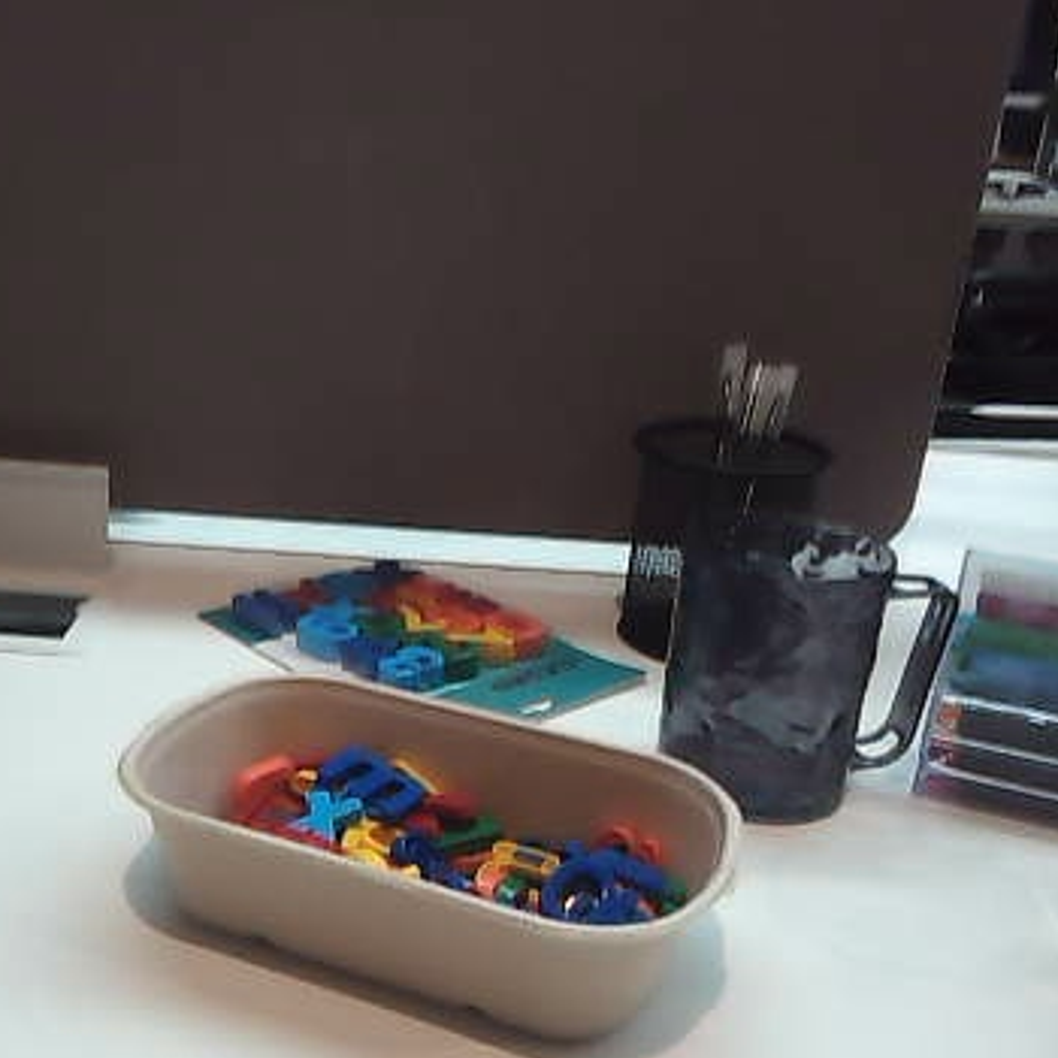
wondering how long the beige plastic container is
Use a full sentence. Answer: Judging from the image, the beige plastic container is about 0.173 meters long.
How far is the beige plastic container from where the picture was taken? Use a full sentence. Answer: The estimated depth of the beige plastic container from the camera is 0.368 meters.
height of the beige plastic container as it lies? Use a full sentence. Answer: In this pose, the height of the beige plastic container is 0.045 meters.
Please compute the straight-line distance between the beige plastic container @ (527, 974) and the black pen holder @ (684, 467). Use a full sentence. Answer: The segment joining the beige plastic container @ (527, 974) and the black pen holder @ (684, 467) has a length of 0.309 meters.
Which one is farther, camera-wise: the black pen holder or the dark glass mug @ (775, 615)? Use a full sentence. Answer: Between the black pen holder and the dark glass mug @ (775, 615), the greater distance from the camera belongs to the black pen holder.
